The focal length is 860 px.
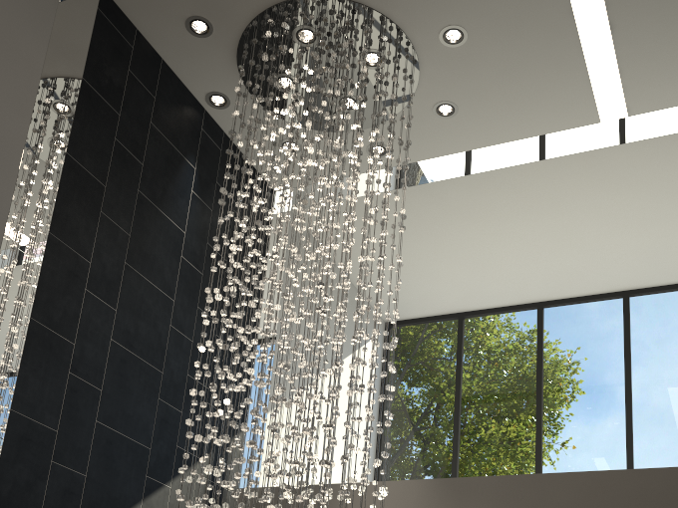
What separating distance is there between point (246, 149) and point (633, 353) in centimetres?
460

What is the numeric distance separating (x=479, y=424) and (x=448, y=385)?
596 mm

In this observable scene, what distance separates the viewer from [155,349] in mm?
5907

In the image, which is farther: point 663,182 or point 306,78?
point 663,182

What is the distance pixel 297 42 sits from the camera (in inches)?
252

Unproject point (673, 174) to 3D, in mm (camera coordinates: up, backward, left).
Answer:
(613, -7246, -2703)

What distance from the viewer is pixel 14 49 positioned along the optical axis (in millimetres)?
5281

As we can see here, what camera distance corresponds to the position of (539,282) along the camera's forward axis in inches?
349

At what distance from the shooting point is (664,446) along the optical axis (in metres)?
7.86

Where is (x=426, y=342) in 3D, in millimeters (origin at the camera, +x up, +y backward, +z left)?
(-970, -9558, -968)

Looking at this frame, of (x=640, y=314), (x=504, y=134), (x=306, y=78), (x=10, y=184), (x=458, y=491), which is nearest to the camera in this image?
(x=10, y=184)

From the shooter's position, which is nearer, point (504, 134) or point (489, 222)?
point (504, 134)

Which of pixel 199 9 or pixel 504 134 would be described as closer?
pixel 199 9

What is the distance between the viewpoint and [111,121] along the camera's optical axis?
597 cm

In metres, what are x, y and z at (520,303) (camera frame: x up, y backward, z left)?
(-0.53, -9.25, -1.94)

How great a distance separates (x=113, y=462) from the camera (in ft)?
17.3

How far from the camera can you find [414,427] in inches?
357

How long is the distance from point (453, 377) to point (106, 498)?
15.9 feet

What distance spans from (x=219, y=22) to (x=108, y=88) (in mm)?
902

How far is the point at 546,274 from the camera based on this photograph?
872 centimetres

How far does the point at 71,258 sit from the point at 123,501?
1535 millimetres

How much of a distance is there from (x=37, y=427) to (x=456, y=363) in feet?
17.7

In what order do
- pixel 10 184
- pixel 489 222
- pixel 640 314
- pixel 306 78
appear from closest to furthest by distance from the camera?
pixel 10 184
pixel 306 78
pixel 489 222
pixel 640 314
